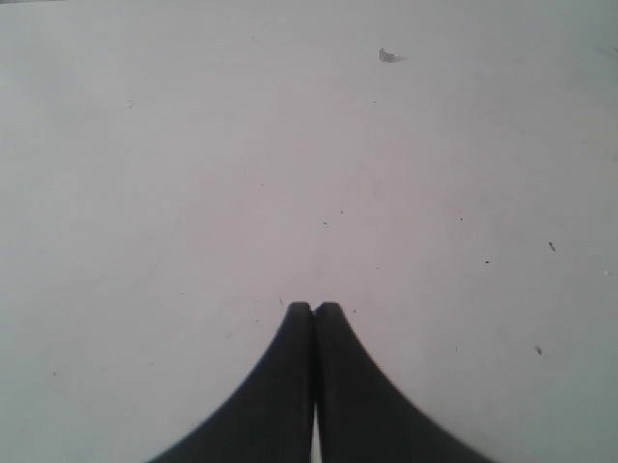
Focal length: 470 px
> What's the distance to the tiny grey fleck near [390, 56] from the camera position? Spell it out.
Forty-nine centimetres
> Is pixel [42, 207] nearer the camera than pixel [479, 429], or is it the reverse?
Pixel [479, 429]
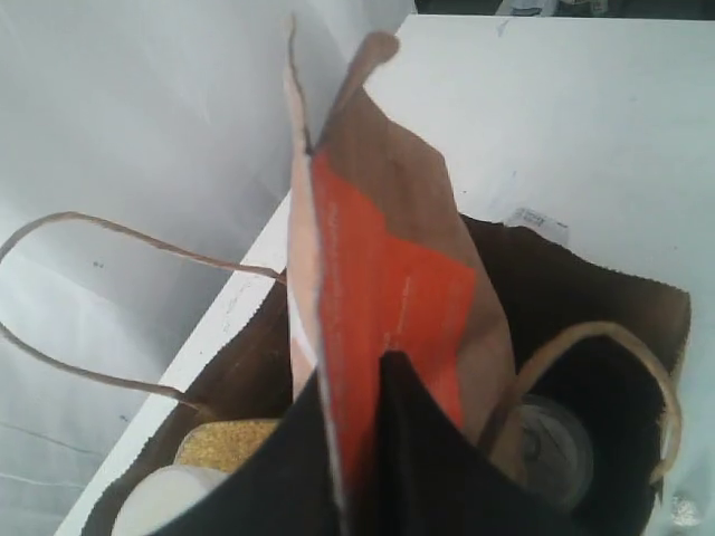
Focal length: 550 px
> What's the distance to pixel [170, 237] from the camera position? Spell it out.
Sixty-eight centimetres
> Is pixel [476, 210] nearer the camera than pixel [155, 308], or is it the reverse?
Pixel [476, 210]
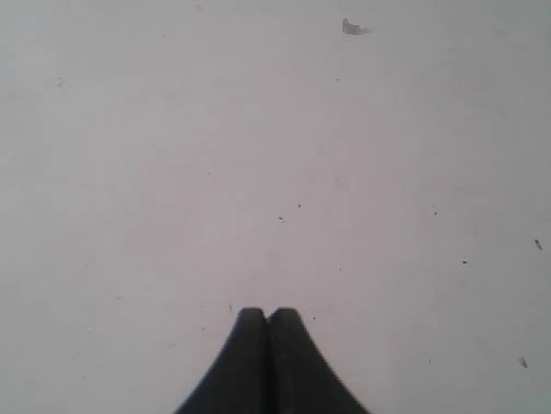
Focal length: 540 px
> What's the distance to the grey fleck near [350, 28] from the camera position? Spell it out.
Forty-nine centimetres
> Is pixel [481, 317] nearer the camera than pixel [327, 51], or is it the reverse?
Pixel [481, 317]
